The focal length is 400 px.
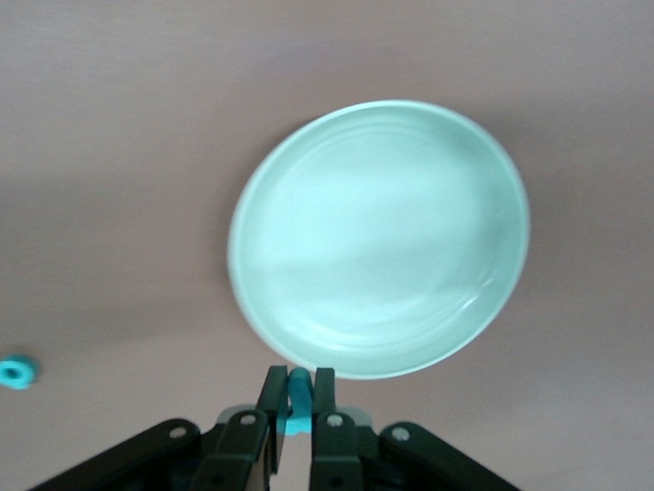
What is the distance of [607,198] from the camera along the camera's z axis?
0.945ft

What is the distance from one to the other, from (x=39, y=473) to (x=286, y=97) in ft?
1.24

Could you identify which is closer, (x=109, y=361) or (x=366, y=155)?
(x=366, y=155)

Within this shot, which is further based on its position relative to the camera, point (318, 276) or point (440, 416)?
point (440, 416)

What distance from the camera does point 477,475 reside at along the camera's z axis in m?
0.09

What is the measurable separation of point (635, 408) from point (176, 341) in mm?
422

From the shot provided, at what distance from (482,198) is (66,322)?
312 mm

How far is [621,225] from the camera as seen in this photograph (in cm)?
29.7

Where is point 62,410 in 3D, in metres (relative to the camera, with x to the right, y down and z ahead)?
(-0.217, 0.133, 0.318)

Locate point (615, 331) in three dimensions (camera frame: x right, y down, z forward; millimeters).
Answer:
(246, 73, 336)

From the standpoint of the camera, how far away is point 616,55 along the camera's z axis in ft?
0.82

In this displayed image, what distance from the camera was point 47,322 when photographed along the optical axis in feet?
0.94

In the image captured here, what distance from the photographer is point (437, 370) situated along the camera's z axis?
335 millimetres

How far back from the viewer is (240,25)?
226 mm

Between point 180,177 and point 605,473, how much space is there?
49.5cm

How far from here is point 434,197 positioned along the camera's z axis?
0.27 meters

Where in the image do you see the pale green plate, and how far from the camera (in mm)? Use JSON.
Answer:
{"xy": [378, 240], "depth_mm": 281}

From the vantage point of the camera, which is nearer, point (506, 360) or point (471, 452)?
point (506, 360)
